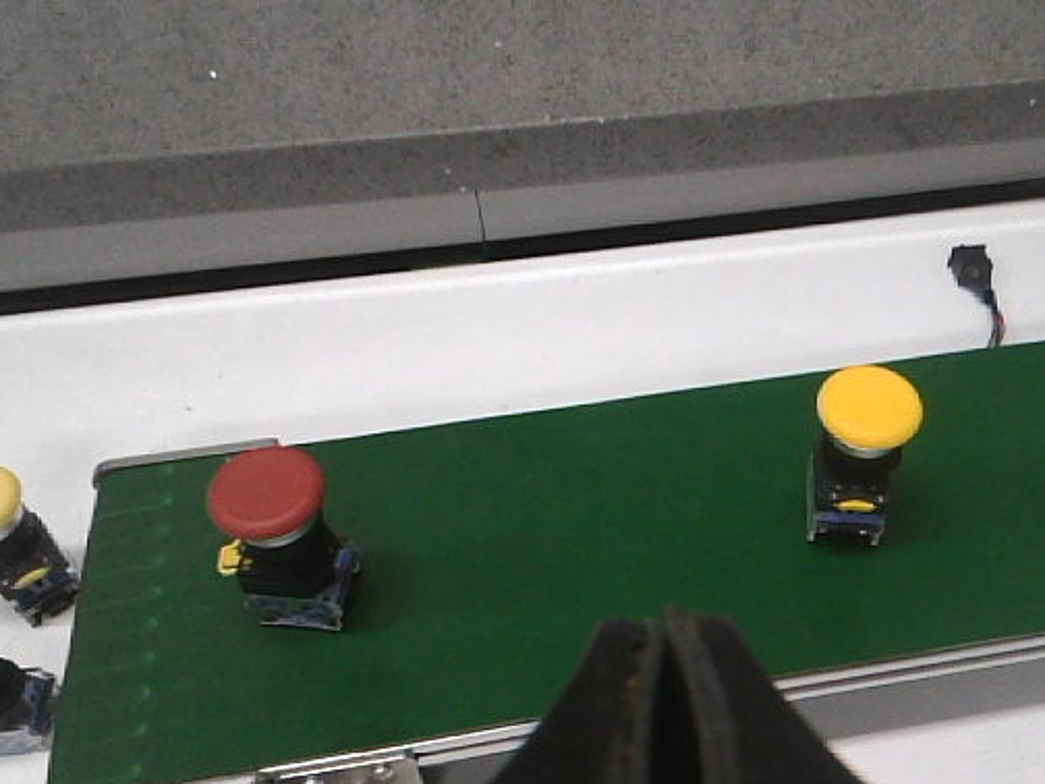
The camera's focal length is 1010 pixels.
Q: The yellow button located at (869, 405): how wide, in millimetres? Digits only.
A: 37
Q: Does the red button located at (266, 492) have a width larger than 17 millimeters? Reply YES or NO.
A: YES
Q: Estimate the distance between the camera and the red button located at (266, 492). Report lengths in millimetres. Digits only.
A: 354
